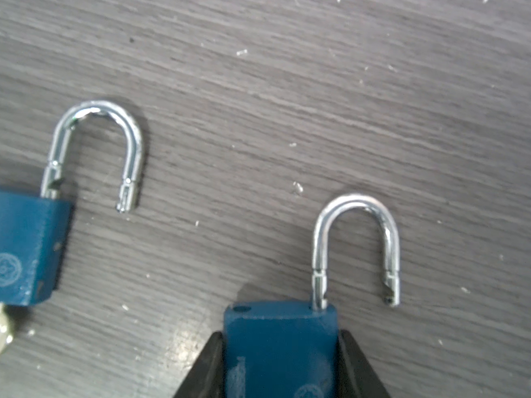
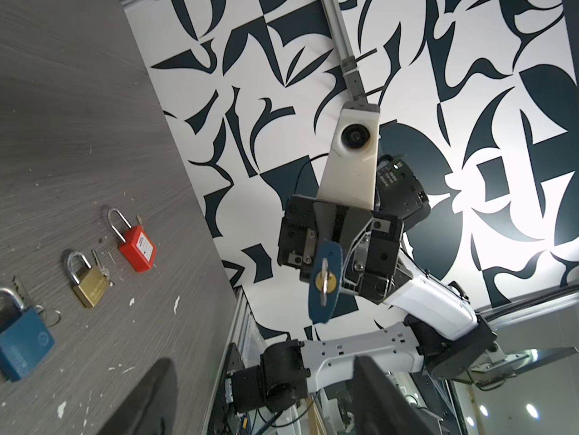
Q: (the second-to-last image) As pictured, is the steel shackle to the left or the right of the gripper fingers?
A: right
